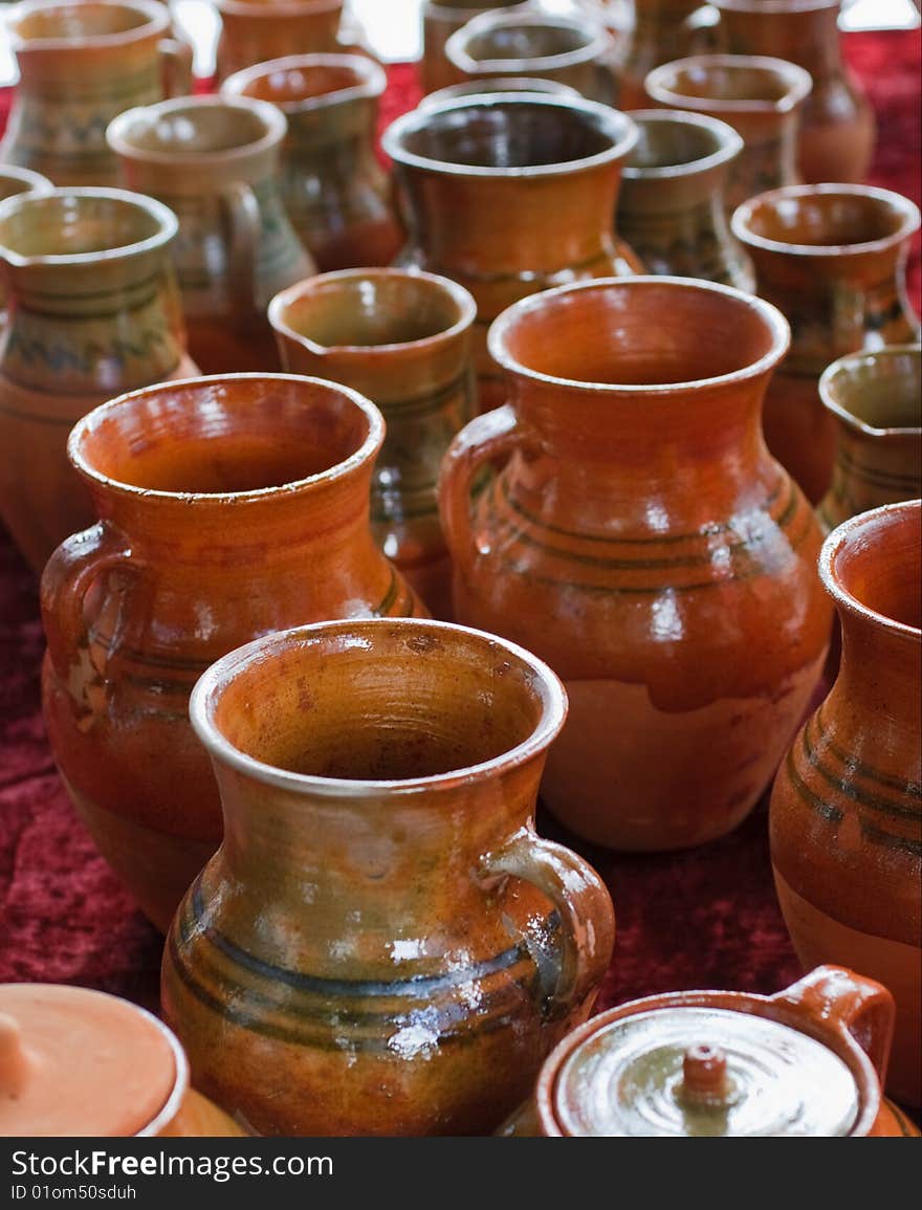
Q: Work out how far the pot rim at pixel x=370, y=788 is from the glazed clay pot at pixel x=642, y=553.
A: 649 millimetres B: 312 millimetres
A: B: 312 millimetres
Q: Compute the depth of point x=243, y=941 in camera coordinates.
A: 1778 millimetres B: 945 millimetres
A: B: 945 millimetres
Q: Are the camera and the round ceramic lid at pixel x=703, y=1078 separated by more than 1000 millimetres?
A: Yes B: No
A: B: No
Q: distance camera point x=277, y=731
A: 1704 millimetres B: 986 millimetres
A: B: 986 millimetres
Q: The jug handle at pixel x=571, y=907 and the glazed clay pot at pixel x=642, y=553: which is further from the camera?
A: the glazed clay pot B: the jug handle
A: A: the glazed clay pot
